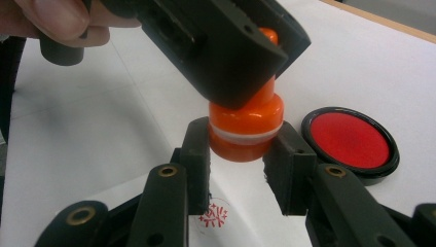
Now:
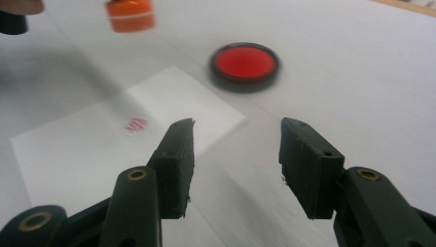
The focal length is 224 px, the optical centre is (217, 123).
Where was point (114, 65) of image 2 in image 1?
[179, 110]
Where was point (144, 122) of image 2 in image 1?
[223, 214]
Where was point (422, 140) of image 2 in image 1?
out of view
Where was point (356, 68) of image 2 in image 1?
out of view
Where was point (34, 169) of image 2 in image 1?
out of view
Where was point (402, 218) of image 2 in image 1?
on the gripper
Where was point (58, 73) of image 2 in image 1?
[113, 112]
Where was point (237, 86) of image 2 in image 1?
hidden
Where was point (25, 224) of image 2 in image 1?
on the gripper
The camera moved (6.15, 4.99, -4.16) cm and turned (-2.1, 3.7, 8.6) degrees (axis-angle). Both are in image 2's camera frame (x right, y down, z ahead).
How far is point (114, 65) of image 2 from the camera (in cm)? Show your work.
In image 1: (179, 110)
Lens distortion: small
Without the rotation = (179, 110) rotated by (2.1, -3.7, -8.6) degrees = (162, 109)
Disparity in x = 162 − 114 = 48 px
Pixels from centre = 162 − 217 = -55 px
Depth = (focal length × move right − pixels from centre × move ahead) ÷ disparity = (224 × 6.15 − (-55) × (-4.16)) ÷ 48 = (1377.6 − 228.8) ÷ 48 = 1148.8 ÷ 48 = 23.9 cm
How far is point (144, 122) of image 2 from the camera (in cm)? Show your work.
In image 1: (223, 214)
Lens distortion: small
Without the rotation = (223, 214) rotated by (2.1, -3.7, -8.6) degrees = (221, 204)
Disparity in y = 204 − 122 = 82 px
Pixels from centre = 204 − 123 = 81 px
Depth = (focal length × move down − pixels from centre × move ahead) ÷ disparity = (224 × 4.99 − 81 × (-4.16)) ÷ 82 = (1117.76 − (-336.96)) ÷ 82 = 1454.72 ÷ 82 = 17.7 cm
